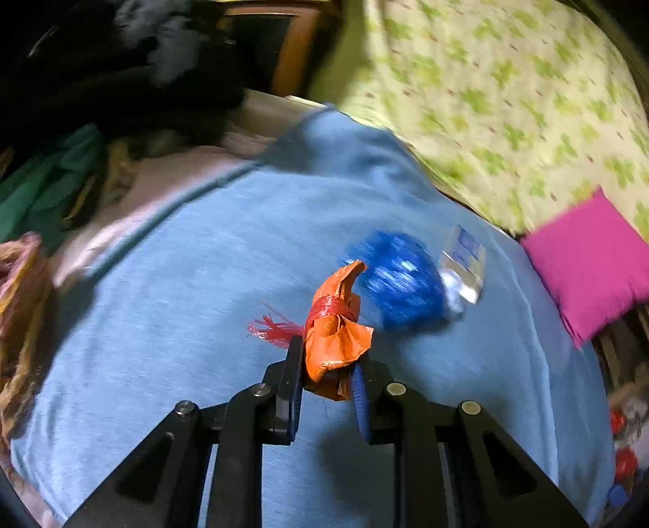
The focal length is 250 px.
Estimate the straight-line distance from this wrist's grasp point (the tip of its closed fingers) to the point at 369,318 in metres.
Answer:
0.090

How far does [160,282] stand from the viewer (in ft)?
0.562

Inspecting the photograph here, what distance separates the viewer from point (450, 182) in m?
0.617

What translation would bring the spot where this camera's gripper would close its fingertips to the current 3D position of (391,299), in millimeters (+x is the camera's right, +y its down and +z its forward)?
(54, -19, 62)

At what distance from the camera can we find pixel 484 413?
0.198 feet

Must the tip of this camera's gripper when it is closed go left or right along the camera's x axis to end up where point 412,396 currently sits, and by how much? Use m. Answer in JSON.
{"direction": "right", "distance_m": 0.030}

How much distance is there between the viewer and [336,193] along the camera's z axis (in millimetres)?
357

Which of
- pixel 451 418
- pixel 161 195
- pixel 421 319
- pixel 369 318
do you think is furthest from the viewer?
pixel 161 195

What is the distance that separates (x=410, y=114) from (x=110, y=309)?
0.799 metres

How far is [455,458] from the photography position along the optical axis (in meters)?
0.055

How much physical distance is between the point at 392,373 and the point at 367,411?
0.395 ft

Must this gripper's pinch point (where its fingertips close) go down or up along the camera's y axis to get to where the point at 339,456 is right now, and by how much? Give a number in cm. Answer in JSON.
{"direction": "down", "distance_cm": 7.6}

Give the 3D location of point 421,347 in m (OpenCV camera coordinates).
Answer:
(0.089, 0.062, 0.209)

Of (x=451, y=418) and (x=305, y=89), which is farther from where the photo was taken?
(x=305, y=89)

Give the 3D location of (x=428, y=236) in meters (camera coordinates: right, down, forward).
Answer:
(0.159, -0.064, 0.351)

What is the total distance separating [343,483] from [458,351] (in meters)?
0.168

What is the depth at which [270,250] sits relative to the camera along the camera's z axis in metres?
0.231

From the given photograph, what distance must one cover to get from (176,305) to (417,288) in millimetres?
187

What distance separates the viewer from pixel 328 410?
0.146m

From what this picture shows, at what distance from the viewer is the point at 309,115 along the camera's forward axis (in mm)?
454

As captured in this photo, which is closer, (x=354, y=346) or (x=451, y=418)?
(x=451, y=418)

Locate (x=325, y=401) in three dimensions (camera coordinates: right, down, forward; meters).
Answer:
(0.002, 0.081, 0.150)

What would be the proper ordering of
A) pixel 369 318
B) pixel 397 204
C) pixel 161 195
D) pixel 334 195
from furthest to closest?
pixel 397 204, pixel 334 195, pixel 161 195, pixel 369 318

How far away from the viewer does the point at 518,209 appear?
2.092 feet

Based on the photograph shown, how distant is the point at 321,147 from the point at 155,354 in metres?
0.431

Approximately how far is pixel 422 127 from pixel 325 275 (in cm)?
64.5
